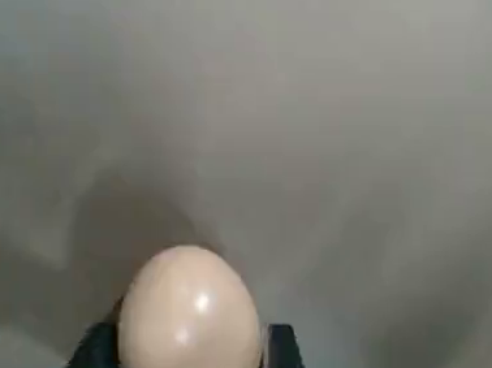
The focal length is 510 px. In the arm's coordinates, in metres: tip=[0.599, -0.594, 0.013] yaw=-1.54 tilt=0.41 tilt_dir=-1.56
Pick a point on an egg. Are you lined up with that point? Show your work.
Egg: at (189, 325)
Spot straight below the gripper: (195, 347)
Gap right in the image: about -0.008 m
Gap up in the image: about 0.015 m
Image right, in the arm's axes = (cos(yaw), sin(yaw)) = (cos(-1.54), sin(-1.54)) = (0.031, -1.000)
Image up, in the arm's axes = (-sin(yaw), cos(yaw)) = (1.000, 0.031)
Move = gap right * image right + gap up * image up = -0.008 * (0.031, -1.000) + 0.015 * (1.000, 0.031) = (0.015, 0.008) m
Target = tip + move = (0.599, -0.594) + (0.015, 0.008) = (0.614, -0.586) m
Length of the move = sqrt(0.015^2 + 0.008^2) = 0.017 m
Lined up (within 0.02 m)? 0.017 < 0.02, so yes
